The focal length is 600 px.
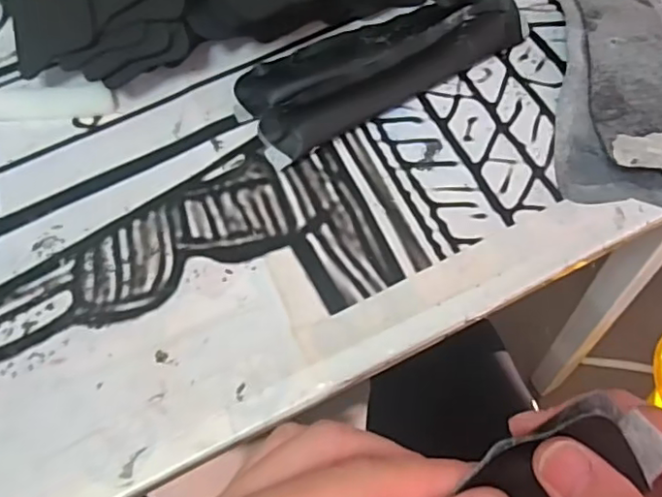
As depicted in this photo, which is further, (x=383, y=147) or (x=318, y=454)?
(x=383, y=147)

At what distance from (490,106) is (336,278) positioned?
18.3cm

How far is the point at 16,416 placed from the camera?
386mm

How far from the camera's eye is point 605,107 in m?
0.43

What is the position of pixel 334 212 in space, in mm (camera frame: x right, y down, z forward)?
(5, -27, 417)

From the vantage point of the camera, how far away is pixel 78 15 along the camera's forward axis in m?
0.47

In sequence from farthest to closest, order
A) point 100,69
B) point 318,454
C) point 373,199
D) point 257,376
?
point 100,69 → point 373,199 → point 257,376 → point 318,454

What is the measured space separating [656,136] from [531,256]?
0.443ft

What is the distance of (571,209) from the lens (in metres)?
0.39

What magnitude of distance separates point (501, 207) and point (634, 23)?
198mm

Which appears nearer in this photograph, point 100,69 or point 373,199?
point 373,199

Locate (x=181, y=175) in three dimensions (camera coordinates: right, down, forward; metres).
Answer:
(-0.105, -0.055, 0.450)

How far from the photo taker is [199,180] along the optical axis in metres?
0.45

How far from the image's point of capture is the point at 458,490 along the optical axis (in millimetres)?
192

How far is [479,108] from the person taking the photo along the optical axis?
445mm

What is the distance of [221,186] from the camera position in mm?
440

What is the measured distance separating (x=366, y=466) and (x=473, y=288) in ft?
0.68

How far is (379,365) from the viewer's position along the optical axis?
1.208 ft

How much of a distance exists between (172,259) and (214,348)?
0.07 meters

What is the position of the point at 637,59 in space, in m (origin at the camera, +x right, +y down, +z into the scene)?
(0.236, -0.146, 0.425)

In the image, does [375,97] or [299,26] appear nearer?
[375,97]

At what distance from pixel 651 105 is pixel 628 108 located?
0.02 metres

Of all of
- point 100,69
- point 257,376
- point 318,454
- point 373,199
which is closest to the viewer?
point 318,454
